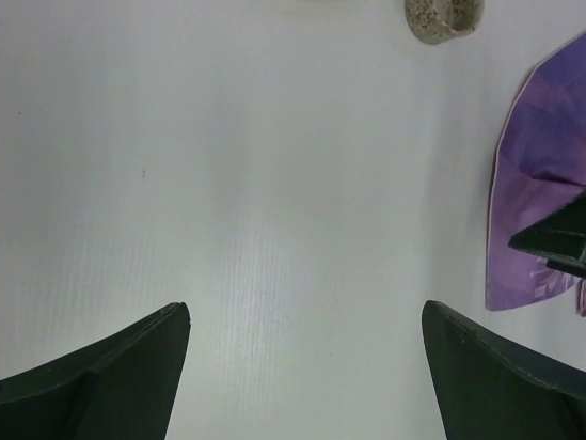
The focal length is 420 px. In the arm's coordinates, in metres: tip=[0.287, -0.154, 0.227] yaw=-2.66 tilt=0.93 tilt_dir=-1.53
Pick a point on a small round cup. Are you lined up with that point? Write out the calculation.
Small round cup: at (437, 21)
Where the gripper would land if lowered straight down: (178, 269)
Gap right in the picture ≈ 0.241 m
Gap up in the picture ≈ 0.230 m
Picture right, in the arm's axes = (cos(yaw), sin(yaw)) = (cos(-2.66), sin(-2.66)) = (-0.886, -0.463)
Picture up, in the arm's axes = (-sin(yaw), cos(yaw)) = (0.463, -0.886)
Move = gap right × picture right + gap up × picture up = 0.241 × (-0.886, -0.463) + 0.230 × (0.463, -0.886) = (-0.107, -0.315) m
Target = tip + move = (0.287, -0.154) + (-0.107, -0.315) = (0.180, -0.469) m
Distance to move = √((-0.107)² + (-0.315)²) = 0.333 m
Lined up (within 0.02 m)? 0.333 ≥ 0.02, so no
